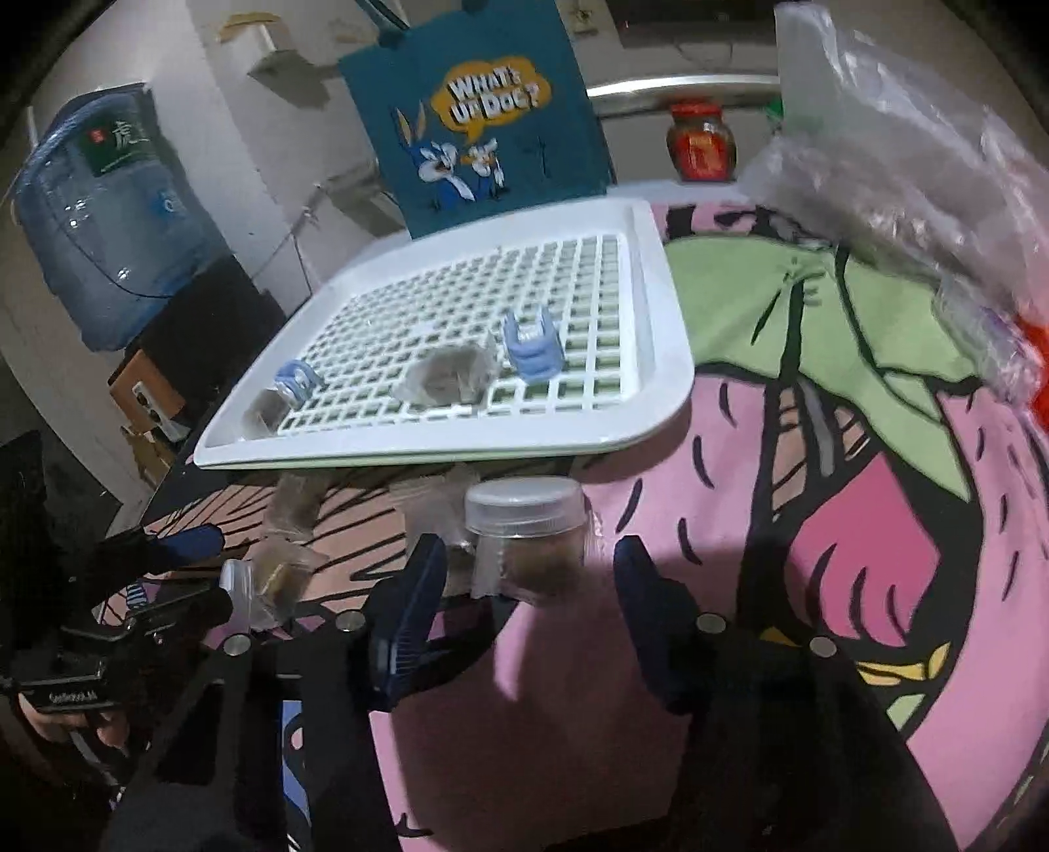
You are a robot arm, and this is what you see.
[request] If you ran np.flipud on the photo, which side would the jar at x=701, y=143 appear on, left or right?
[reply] right
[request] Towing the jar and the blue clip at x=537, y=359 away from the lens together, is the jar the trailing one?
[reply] no
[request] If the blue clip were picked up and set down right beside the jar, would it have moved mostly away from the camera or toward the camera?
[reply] away from the camera
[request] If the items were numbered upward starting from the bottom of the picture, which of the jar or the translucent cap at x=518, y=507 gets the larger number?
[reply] the jar
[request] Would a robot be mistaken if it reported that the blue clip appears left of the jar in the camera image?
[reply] no
